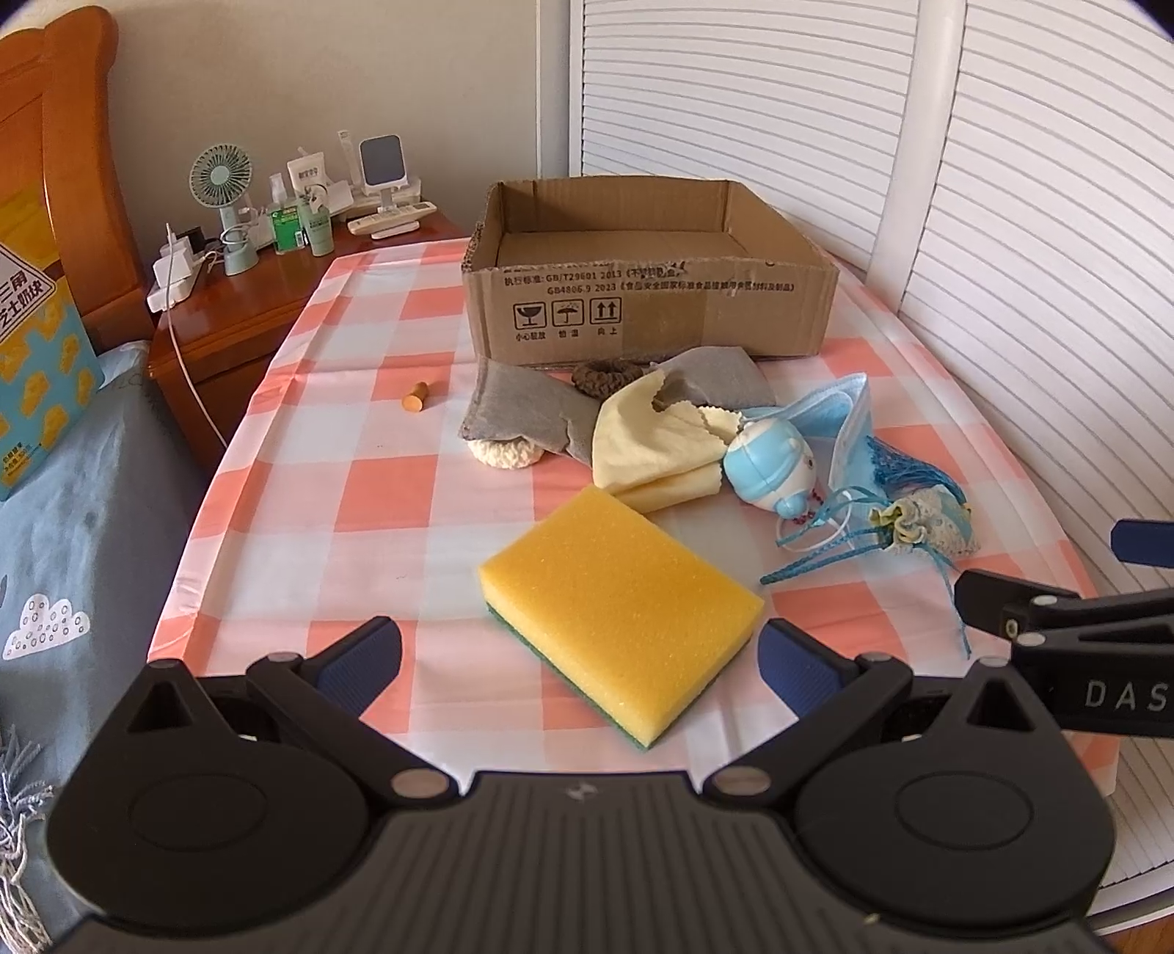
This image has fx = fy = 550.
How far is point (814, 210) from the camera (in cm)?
56.0
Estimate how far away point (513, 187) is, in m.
0.478
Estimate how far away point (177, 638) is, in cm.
21.7
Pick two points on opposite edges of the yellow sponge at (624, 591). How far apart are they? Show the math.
Physical size ≈ 7.1 cm
Edges: (555, 668), (673, 538)
Apparent size = √((673 − 555)² + (668 − 538)²) = 176 px
